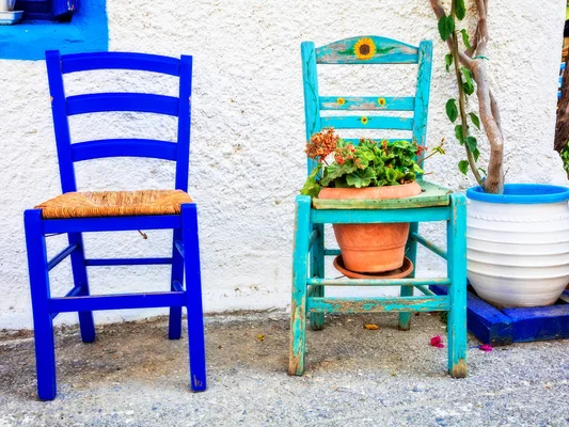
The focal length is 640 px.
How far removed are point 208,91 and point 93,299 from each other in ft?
3.62

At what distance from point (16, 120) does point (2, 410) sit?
3.74 feet

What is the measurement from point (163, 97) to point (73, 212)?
2.07 feet

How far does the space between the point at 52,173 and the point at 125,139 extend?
44cm

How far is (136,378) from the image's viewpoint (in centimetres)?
217

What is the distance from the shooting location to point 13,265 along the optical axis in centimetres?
261

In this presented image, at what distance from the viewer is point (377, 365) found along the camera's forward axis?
2266 millimetres

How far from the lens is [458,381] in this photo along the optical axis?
2.12m

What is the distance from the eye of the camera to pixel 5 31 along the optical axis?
247cm

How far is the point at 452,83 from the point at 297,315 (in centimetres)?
134

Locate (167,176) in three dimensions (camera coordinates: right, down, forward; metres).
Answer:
(-0.49, -0.15, 2.68)

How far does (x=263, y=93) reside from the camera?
2701 mm

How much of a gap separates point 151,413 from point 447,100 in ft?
5.82

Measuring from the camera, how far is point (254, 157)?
2.74 meters

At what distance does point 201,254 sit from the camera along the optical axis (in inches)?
108

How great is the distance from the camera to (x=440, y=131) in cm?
284

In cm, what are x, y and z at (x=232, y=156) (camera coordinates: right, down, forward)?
(-22, -24, 273)

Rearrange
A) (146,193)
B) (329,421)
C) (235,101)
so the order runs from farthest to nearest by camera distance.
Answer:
1. (235,101)
2. (146,193)
3. (329,421)

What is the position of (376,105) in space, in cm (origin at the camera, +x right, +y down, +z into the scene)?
(34, -40, 237)

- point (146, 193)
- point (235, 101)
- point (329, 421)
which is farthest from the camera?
point (235, 101)

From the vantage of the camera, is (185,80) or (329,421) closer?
(329,421)

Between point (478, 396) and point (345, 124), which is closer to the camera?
point (478, 396)
